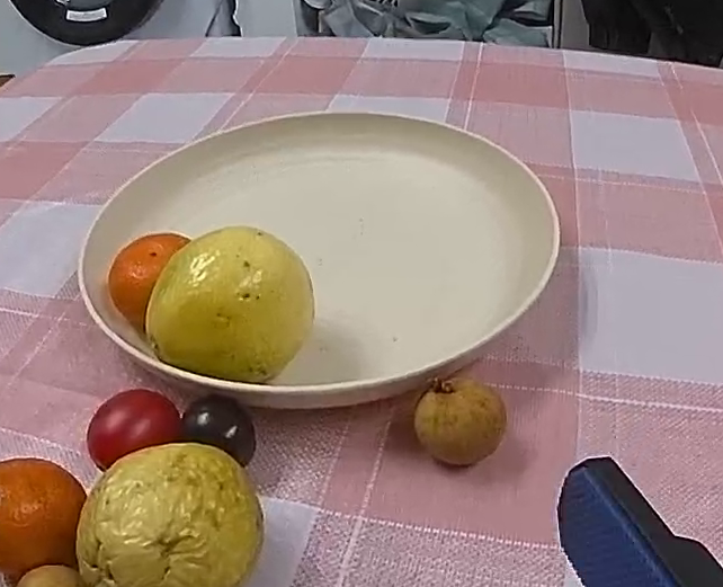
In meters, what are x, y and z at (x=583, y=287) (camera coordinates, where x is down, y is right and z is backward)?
(-0.002, 0.093, -0.278)

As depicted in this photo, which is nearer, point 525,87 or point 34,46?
point 525,87

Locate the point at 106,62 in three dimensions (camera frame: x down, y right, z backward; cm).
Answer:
(-19.9, -21.6, -54.1)

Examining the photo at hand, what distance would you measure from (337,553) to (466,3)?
164.2 cm

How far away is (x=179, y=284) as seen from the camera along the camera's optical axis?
0.208 m

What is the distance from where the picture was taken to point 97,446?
20.0 centimetres

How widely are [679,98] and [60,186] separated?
40.2 cm

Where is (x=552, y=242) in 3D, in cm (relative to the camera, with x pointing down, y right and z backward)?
(-1.9, 7.4, -25.8)

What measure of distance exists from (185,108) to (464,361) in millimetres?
310

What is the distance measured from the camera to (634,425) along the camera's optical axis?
0.221m

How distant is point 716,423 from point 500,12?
156.9cm

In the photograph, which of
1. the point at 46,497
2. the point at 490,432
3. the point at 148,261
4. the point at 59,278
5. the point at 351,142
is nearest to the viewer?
the point at 46,497

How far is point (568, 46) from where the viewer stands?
97.8 cm

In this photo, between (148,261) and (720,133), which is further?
(720,133)

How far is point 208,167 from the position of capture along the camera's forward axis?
0.341m

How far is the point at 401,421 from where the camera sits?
0.231m

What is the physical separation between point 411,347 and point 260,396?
0.217 feet

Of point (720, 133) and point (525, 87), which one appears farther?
point (525, 87)

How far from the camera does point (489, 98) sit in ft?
1.398

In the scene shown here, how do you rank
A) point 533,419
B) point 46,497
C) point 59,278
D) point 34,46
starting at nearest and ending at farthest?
point 46,497 → point 533,419 → point 59,278 → point 34,46

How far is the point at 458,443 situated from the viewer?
0.201 metres

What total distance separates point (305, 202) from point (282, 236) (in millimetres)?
28

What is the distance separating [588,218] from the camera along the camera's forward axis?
0.317 m
